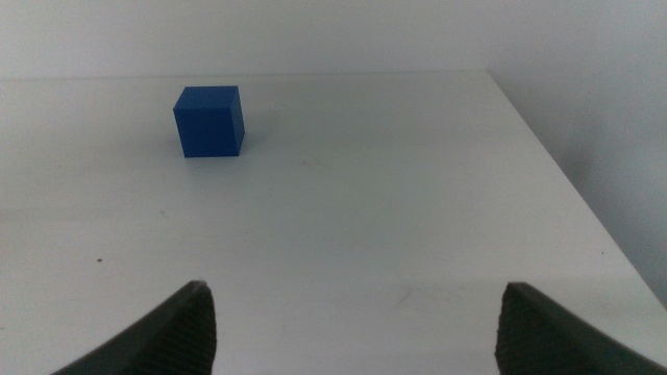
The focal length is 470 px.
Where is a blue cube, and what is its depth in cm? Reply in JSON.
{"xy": [206, 109], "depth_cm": 42.6}
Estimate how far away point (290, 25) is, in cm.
59.7
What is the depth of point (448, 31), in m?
0.606
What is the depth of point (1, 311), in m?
0.307
